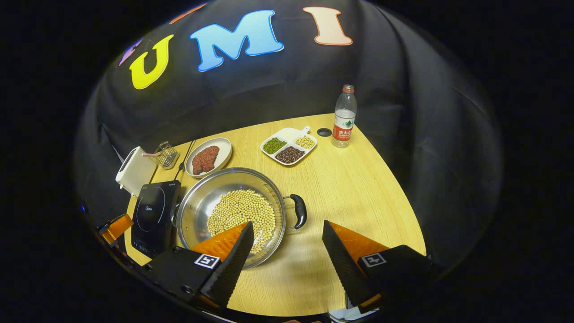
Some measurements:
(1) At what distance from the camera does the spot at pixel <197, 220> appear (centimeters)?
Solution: 29.9 centimeters
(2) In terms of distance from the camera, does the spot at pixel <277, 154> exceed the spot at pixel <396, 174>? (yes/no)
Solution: no
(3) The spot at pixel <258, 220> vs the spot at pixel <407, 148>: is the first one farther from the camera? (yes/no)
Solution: no
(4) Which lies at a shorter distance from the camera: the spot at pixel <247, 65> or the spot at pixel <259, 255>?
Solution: the spot at pixel <259, 255>
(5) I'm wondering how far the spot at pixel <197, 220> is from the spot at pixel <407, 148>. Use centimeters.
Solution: 94.9 centimeters
